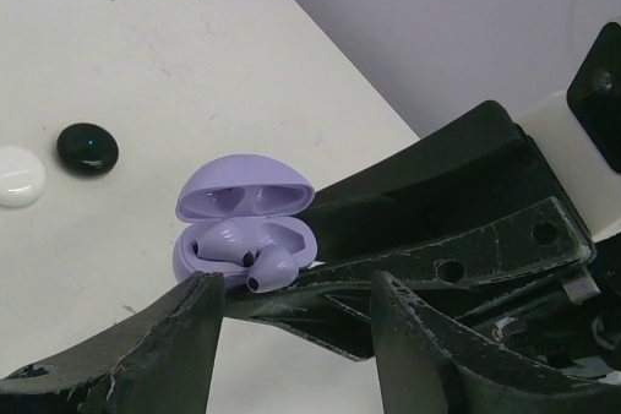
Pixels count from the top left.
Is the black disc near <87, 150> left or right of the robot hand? Left.
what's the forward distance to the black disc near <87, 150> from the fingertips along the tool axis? About 8.4 in.
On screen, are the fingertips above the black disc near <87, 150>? No.
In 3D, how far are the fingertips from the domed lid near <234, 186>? About 1.3 in.
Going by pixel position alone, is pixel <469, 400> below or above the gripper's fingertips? Below.
